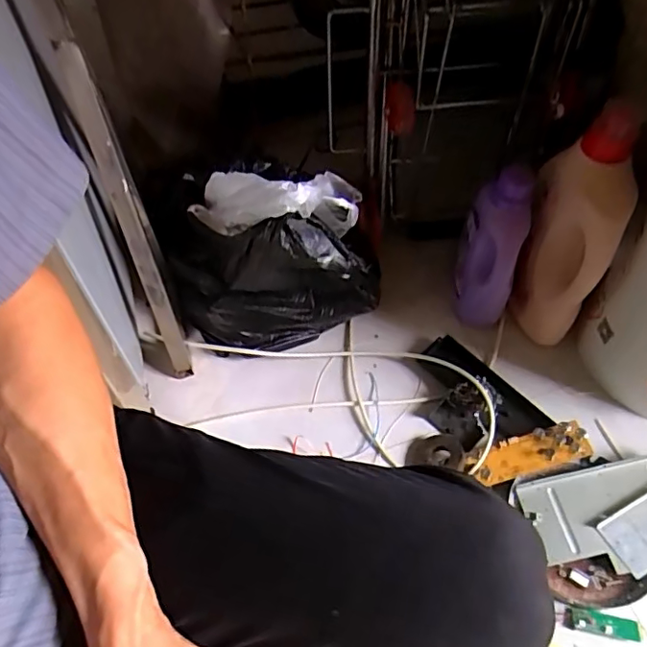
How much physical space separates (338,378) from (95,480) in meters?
0.557

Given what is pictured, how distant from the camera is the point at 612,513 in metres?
0.731

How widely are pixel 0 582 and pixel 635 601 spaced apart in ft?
2.322

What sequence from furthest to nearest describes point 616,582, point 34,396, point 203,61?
point 203,61 > point 616,582 > point 34,396

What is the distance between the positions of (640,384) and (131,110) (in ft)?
2.993

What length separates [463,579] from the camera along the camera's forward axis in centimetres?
33.1

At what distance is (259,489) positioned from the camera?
0.365m

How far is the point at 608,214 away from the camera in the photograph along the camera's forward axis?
2.388ft

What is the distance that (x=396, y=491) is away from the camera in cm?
36.7

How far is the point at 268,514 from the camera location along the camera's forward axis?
1.167ft

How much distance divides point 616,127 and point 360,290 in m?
0.400

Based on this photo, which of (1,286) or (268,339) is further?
(268,339)

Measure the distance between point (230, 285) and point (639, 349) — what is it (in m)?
0.586

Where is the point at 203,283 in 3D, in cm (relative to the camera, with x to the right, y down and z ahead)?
(-18.1, -6.0, 81.8)

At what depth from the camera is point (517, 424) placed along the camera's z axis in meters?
0.811

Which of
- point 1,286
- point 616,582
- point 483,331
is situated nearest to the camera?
point 1,286

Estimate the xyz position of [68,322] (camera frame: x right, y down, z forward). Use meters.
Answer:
(-0.172, -0.001, 0.369)

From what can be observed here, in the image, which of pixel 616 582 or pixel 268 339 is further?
pixel 268 339

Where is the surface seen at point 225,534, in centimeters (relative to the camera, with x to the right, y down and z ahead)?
(-6.4, 13.6, 35.3)

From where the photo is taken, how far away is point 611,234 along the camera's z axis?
743 mm

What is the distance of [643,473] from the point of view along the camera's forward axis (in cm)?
75.0

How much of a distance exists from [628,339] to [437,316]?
0.287m

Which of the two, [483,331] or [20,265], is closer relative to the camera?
[20,265]
